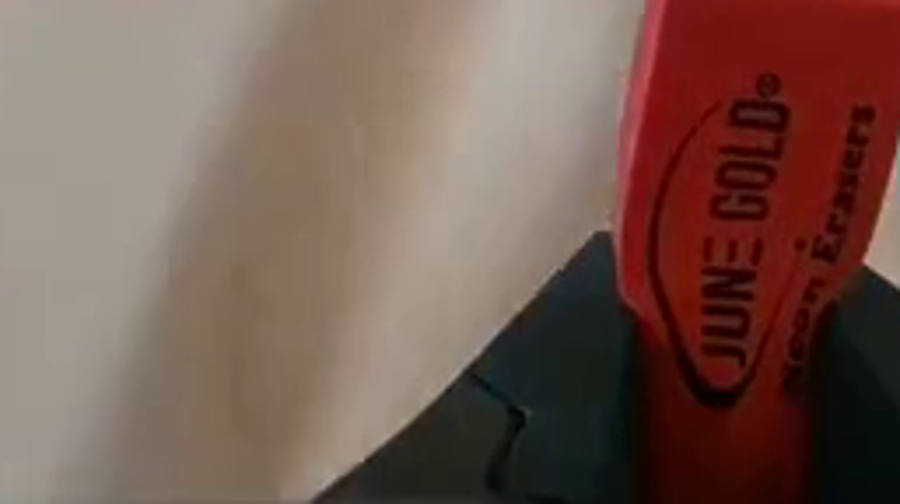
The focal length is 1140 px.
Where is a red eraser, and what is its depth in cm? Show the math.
Pixel: (765, 204)
Endpoints: (620, 203), (868, 247)
Apparent size = √((868 - 620)² + (247 - 203)²) = 252 px
True size ≈ 1.8 cm
Distance = focal length · true size / apparent size = 1140 · 1.8 / 252 = 8.1 cm
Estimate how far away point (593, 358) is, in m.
0.077
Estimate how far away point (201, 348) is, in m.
0.219
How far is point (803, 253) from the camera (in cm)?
8.2
